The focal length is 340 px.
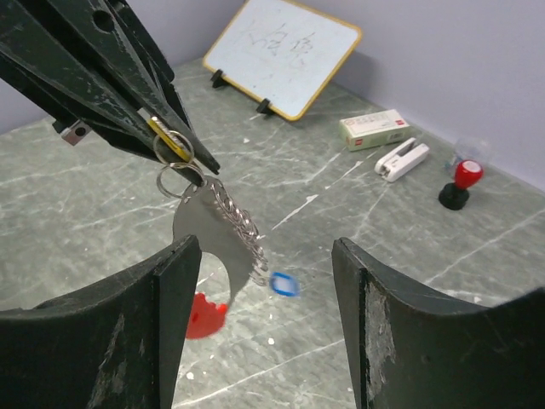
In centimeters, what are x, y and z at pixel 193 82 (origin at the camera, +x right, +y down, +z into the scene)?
(-19.1, -26.9, 74.8)

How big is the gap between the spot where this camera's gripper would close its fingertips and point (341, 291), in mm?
39

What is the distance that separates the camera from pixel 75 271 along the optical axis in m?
0.438

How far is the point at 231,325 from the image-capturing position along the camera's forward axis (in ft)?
1.299

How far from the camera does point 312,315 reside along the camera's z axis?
40.6 centimetres

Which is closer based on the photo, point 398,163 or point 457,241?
point 457,241

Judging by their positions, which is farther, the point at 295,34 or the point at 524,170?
the point at 295,34

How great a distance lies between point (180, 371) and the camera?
36.2 centimetres

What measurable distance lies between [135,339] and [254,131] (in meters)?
0.577

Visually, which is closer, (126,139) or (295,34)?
(126,139)

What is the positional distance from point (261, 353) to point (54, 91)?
322 millimetres

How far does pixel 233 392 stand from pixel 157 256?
29.3 cm

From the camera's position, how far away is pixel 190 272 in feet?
0.437

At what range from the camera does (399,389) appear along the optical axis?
74 millimetres

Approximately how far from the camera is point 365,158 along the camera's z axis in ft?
1.937

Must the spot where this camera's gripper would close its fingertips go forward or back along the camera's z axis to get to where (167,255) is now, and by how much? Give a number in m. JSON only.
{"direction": "back", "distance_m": 0.029}

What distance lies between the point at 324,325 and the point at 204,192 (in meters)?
0.287

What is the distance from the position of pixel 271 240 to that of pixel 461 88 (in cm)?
42.9

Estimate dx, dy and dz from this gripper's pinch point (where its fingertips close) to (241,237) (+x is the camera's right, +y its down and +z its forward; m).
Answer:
(-0.018, 0.003, 0.040)

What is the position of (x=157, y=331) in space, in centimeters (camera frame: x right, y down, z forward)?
(-3.5, 3.7, 9.7)

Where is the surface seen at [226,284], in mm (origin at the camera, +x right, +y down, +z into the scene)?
(-68, 105, 430)

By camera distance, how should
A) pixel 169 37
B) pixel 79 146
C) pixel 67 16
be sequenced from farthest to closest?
pixel 169 37
pixel 79 146
pixel 67 16

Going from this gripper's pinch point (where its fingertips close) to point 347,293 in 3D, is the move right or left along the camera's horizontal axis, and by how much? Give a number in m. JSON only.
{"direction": "right", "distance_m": 0.027}

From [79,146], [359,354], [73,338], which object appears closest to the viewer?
[73,338]

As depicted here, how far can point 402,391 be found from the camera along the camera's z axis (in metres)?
0.073

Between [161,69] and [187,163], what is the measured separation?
0.078m

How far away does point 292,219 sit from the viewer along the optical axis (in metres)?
0.501
